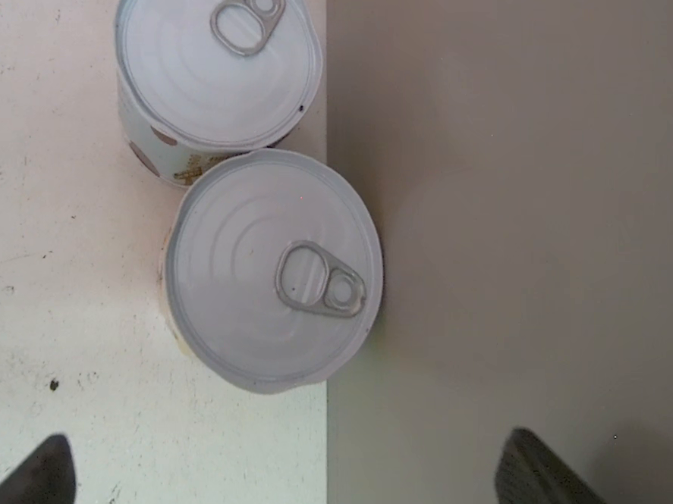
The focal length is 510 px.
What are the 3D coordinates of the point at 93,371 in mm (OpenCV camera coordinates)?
(-97, 44, 200)

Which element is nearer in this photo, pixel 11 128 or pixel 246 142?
pixel 246 142

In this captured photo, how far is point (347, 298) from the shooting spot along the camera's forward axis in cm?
17.9

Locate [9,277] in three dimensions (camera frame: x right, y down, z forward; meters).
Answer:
(-0.130, 0.009, 0.191)

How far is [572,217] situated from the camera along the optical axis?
11.2cm

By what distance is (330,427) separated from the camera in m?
0.231

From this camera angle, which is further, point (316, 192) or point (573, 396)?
point (316, 192)

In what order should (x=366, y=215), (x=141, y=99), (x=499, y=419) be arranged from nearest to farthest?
(x=499, y=419), (x=141, y=99), (x=366, y=215)

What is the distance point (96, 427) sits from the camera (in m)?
0.199

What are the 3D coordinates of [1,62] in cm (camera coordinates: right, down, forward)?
(-14.4, -7.6, 19.6)

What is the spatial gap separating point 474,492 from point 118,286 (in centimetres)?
14.6

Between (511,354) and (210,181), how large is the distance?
10.0 cm

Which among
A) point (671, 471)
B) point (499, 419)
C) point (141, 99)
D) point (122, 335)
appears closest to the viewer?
point (671, 471)

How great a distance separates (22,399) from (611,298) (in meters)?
0.196

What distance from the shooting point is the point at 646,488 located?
0.099m

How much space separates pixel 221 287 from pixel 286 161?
0.151 ft

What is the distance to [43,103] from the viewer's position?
20.1 centimetres

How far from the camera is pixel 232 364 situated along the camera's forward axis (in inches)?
6.48

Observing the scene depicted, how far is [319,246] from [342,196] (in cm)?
1.9

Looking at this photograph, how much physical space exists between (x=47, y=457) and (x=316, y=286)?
100 millimetres

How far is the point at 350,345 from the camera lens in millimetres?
178

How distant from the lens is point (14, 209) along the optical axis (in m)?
0.194
